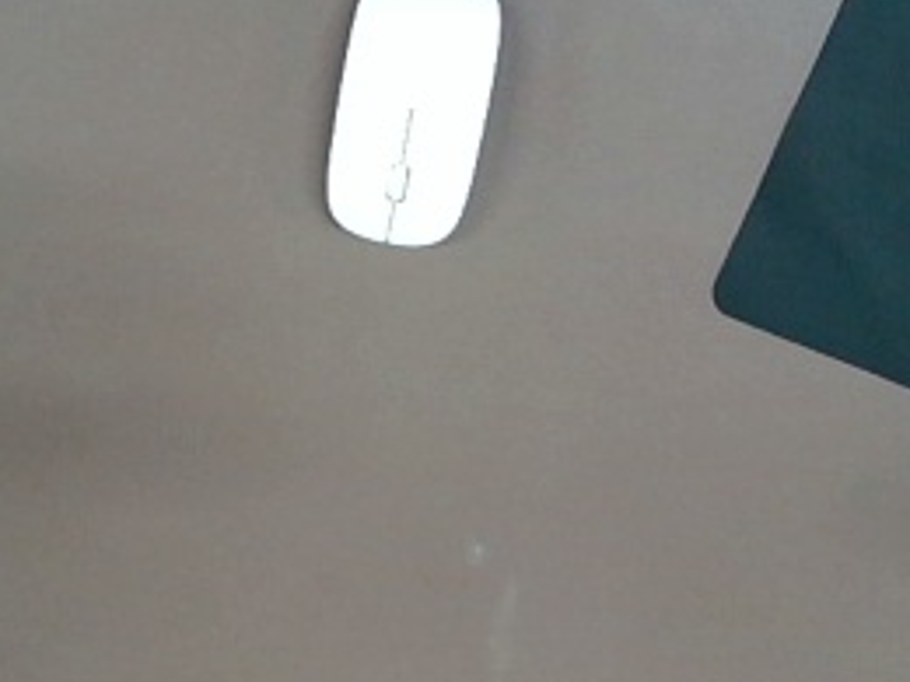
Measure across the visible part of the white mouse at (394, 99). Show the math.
Actual span ≈ 5.7 cm
Endpoints: (340, 90), (485, 114)
Apparent span = √((485 - 340)² + (114 - 90)²) = 147 px
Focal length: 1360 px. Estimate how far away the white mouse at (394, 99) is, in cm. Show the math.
Distance from the camera = focal length × actual span / apparent span = 1360 × 5.7 / 147 = 52.7 cm
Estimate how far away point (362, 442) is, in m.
0.586
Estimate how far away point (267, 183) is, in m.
0.559
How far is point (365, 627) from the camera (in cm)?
60.8
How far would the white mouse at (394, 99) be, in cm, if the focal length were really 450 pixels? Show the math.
Distance from the camera = focal length × actual span / apparent span = 450 × 5.7 / 147 = 17.4 cm
